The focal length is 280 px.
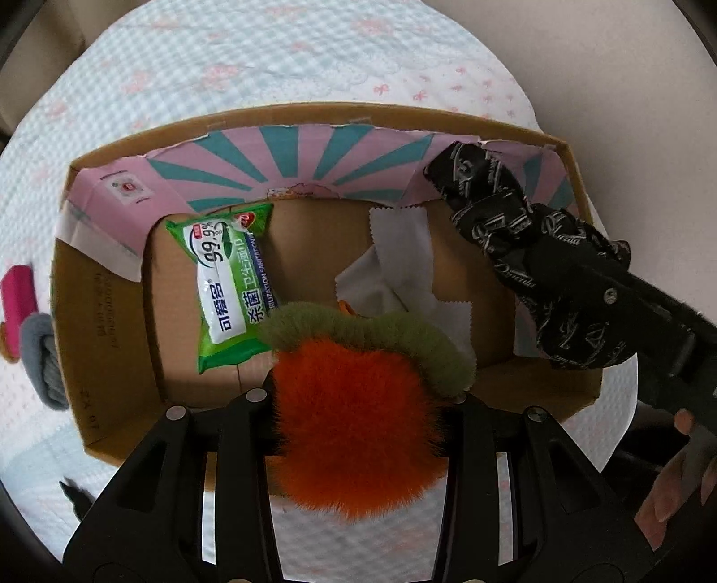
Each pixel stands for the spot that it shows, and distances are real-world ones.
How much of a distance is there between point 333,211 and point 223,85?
18.3cm

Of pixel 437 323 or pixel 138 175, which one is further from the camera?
pixel 437 323

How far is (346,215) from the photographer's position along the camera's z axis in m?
0.198

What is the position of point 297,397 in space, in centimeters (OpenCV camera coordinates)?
(-1.7, 3.4, 7.3)

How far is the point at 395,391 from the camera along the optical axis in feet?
0.241

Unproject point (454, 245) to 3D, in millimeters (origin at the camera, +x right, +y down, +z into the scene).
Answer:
(75, -25, 205)

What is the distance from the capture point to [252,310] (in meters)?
0.149

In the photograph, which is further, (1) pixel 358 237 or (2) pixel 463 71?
(2) pixel 463 71

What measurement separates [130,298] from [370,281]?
0.177 meters

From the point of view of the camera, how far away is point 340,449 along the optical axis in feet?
0.209

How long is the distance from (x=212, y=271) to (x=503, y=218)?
14.7 cm

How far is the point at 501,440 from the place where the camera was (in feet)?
0.207

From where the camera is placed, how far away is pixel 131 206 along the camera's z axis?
140 millimetres

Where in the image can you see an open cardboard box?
[108,314]

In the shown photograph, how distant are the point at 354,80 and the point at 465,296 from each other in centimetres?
22.3

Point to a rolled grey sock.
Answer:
(45, 359)

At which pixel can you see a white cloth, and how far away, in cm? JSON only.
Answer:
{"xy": [399, 269], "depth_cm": 19.3}

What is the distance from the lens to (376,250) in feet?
0.634

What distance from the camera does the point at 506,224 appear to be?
97 mm

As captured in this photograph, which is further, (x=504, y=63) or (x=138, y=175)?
(x=504, y=63)
